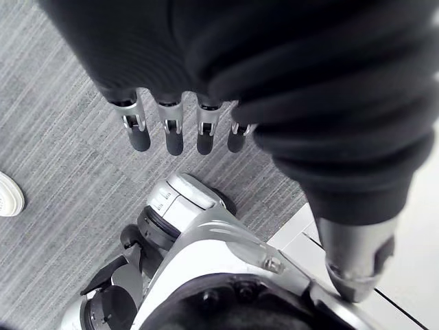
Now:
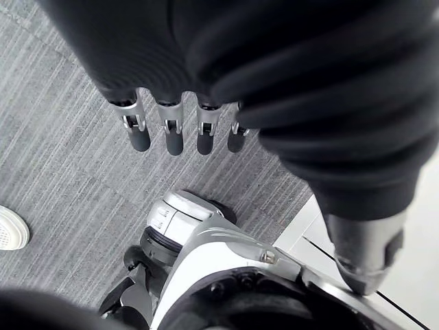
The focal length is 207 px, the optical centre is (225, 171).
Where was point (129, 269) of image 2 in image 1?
[125, 247]
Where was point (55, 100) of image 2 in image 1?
[63, 65]
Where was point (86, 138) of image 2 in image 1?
[92, 109]
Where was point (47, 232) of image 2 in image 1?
[43, 201]
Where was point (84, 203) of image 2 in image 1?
[84, 176]
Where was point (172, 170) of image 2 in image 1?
hidden
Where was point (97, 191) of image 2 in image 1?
[98, 165]
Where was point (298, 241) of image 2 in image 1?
[297, 237]
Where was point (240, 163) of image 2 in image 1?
[248, 153]
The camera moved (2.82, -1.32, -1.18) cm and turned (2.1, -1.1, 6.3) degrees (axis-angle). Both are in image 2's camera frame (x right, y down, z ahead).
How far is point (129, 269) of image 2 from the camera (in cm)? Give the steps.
Match in image 1: (125, 247)
Lens distortion: small
With the camera's turn undone = (125, 247) rotated by (-2.1, 1.1, -6.3) degrees = (138, 265)
Shift in x = 138 − 129 = 9 px, too small to triangulate
Depth by eye ≈ 56.8 cm
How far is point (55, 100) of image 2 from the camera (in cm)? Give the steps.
Match in image 1: (63, 65)
Lens distortion: small
With the camera's turn undone = (63, 65) rotated by (-2.1, 1.1, -6.3) degrees = (62, 93)
Shift in x = 62 − 55 = 7 px, too small to triangulate
Depth by eye ≈ 55.8 cm
